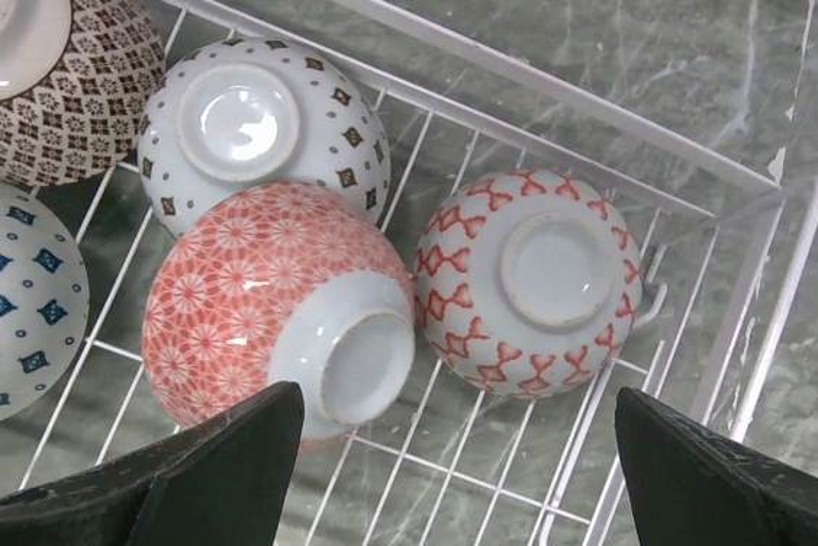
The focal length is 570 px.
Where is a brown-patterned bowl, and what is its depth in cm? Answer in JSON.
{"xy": [81, 53], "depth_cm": 23.1}
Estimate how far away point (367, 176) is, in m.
0.26
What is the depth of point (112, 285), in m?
0.31
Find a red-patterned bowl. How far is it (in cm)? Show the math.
Position in the image: (282, 288)
Edges: (151, 292), (412, 328)
Span in the image = √((412 - 151)² + (328 - 292)²) = 263 px
Real span ≈ 9.3 cm
Depth = focal length × real span / span in the image = 570 × 9.3 / 263 = 20.2 cm
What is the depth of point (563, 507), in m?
0.34
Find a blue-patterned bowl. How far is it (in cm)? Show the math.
Position in the image: (44, 273)
Edges: (44, 206), (44, 392)
Span in the image = 392 - 206 = 186 px
Real span ≈ 8.6 cm
Depth = focal length × real span / span in the image = 570 × 8.6 / 186 = 26.4 cm
